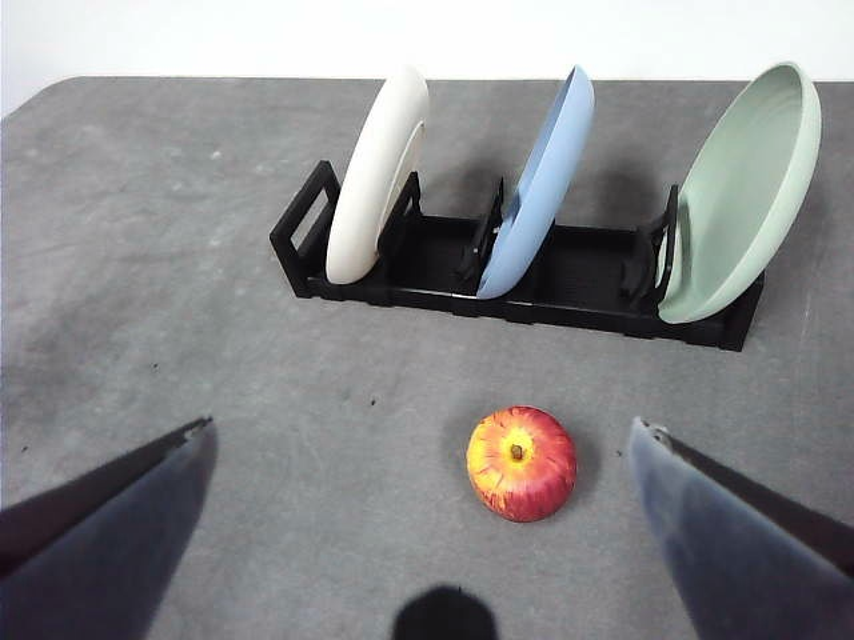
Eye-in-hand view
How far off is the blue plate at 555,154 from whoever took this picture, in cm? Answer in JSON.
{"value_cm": 39.3}

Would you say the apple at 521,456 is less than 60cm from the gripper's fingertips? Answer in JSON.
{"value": true}

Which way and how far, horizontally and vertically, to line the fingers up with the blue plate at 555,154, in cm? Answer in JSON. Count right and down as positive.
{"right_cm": 7.8, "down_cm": -3.0}

